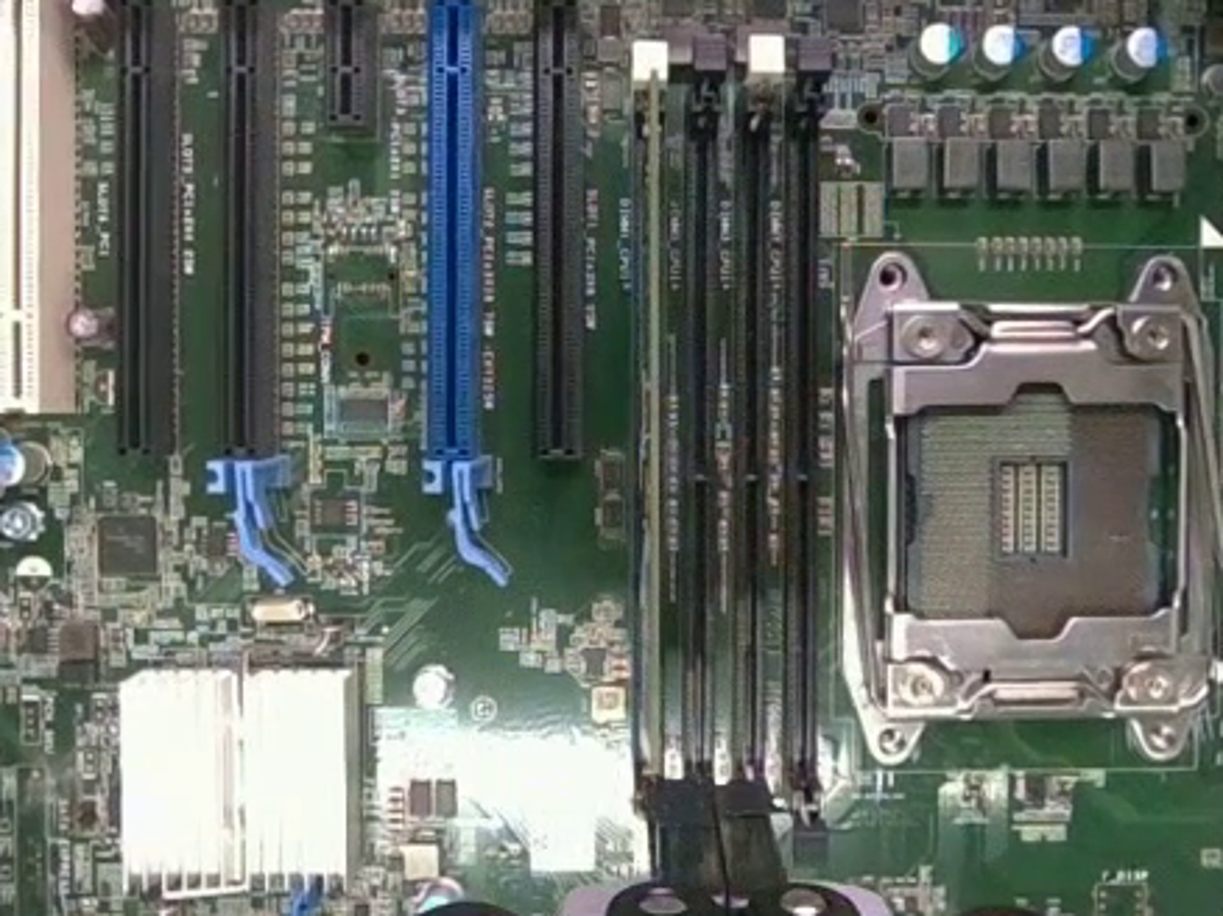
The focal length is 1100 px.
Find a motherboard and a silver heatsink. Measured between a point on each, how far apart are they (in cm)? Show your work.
Motherboard: at (604, 646), depth ≈ 22.4 cm
Silver heatsink: at (238, 769), depth ≈ 21.4 cm
Difference in the image plane ≈ 7.5 cm
Depth difference = 22.4 - 21.4 = 1.0 cm
Distance = sqrt(difference in the image plane^2 + depth difference^2) = sqrt(7.5^2 + 1.0^2) = 7.6 cm
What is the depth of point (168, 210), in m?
0.221
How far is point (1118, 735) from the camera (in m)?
0.226
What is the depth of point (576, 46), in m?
0.218
